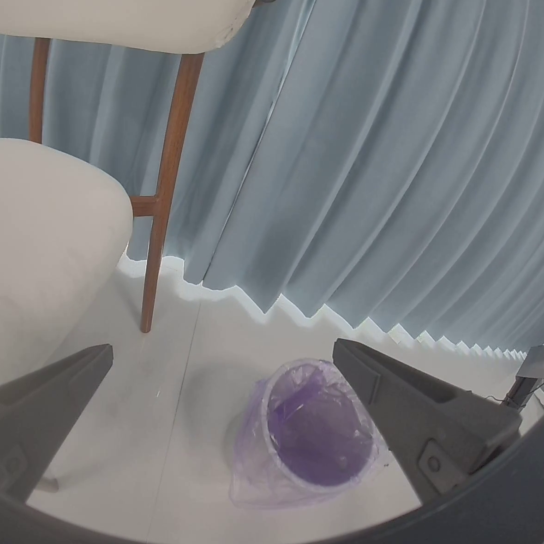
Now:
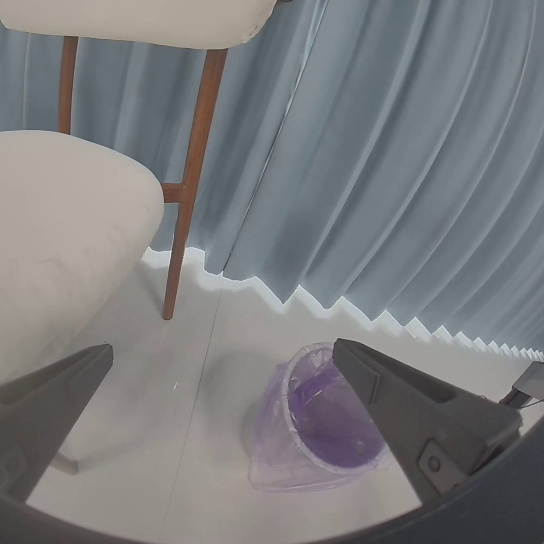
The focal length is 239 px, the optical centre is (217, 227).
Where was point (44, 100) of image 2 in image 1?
[17, 103]
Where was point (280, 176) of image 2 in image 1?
[261, 185]
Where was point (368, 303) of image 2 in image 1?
[351, 310]
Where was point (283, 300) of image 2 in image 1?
[265, 309]
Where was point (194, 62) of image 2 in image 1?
[170, 67]
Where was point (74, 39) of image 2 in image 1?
[47, 41]
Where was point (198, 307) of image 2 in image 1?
[177, 318]
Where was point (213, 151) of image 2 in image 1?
[192, 158]
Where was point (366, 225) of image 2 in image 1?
[348, 234]
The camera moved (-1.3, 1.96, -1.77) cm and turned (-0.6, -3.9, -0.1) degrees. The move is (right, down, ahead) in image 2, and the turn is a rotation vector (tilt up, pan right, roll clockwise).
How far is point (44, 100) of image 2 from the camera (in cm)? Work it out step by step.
Same point in image 1: (17, 103)
Lens distortion: too large to triangulate
Depth ≈ 59.0 cm
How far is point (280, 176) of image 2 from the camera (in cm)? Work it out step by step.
Same point in image 1: (261, 185)
Lens distortion: small
Without the rotation = (261, 185) rotated by (0.6, 3.9, 0.1) degrees = (278, 182)
Disparity in y = 182 − 176 = 6 px, too small to triangulate
Depth ≈ 58.5 cm
